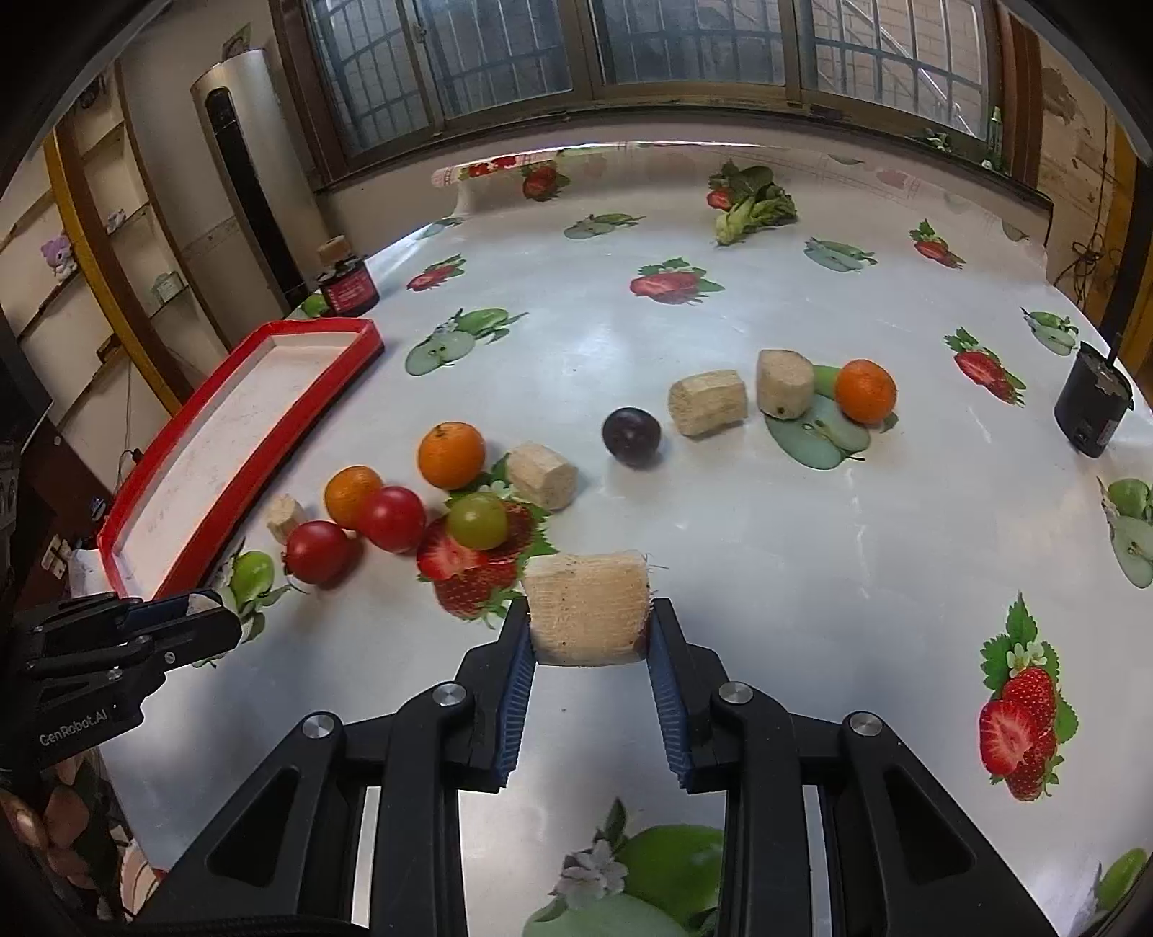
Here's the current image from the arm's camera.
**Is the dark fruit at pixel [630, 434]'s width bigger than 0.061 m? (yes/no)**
no

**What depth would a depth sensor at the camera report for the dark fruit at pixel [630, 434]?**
0.199 m

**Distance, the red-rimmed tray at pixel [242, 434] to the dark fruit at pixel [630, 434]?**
0.333 m

